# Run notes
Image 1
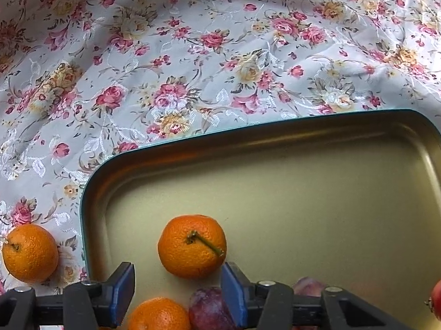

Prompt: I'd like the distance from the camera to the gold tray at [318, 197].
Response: 8.5 inches

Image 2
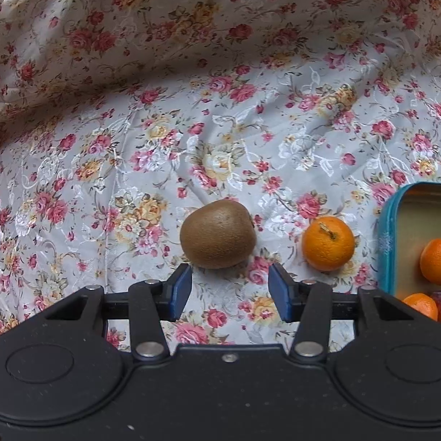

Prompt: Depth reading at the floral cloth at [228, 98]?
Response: 10.7 inches

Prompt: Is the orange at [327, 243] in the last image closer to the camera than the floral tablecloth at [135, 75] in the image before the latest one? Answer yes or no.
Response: Yes

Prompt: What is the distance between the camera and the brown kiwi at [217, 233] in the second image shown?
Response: 7.5 inches

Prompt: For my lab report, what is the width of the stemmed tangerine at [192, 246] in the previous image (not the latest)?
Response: 1.7 inches

